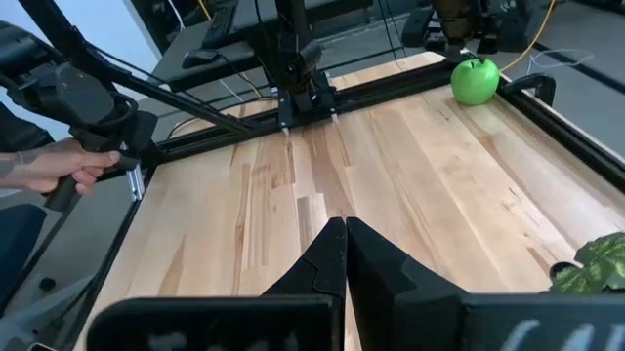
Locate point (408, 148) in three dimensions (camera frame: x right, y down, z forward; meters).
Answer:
(0.155, -0.045, 0.544)

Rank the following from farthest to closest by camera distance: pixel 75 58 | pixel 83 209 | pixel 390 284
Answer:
pixel 83 209
pixel 75 58
pixel 390 284

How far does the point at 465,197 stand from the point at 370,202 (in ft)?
0.432

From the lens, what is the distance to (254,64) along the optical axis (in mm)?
981

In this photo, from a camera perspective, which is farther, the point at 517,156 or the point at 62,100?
the point at 517,156

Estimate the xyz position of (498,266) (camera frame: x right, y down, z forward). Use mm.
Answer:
(205, 105, 357)

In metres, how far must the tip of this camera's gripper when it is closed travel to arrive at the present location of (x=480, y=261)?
0.324

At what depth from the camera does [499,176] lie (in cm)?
45.1

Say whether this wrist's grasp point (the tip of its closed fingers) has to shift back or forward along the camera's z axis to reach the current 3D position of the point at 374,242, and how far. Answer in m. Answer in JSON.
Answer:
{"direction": "back", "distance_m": 0.026}

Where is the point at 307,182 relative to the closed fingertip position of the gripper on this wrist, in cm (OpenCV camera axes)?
(-3.0, -0.5, 43.4)

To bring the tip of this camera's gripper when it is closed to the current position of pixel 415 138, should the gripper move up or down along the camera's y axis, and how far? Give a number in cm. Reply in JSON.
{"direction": "up", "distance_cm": 8.2}

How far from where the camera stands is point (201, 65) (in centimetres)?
95.4

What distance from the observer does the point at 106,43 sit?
2.730 m

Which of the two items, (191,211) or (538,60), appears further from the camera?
(538,60)

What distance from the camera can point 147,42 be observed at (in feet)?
10.403

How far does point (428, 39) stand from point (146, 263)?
0.582 meters

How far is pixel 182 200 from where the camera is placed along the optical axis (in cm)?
59.1

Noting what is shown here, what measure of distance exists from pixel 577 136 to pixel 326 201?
0.375 metres

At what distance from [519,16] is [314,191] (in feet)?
1.305

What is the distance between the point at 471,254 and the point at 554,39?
285.0 cm

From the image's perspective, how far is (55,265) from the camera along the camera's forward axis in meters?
1.802

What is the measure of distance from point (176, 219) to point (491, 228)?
493 mm

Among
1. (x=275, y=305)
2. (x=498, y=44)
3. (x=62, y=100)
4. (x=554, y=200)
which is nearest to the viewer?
(x=275, y=305)

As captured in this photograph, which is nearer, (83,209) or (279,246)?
(279,246)

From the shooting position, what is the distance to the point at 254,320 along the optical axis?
3.5cm

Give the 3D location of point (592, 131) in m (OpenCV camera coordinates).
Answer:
(1.413, -0.226, 1.612)

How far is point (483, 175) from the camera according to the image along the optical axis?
1.509 ft
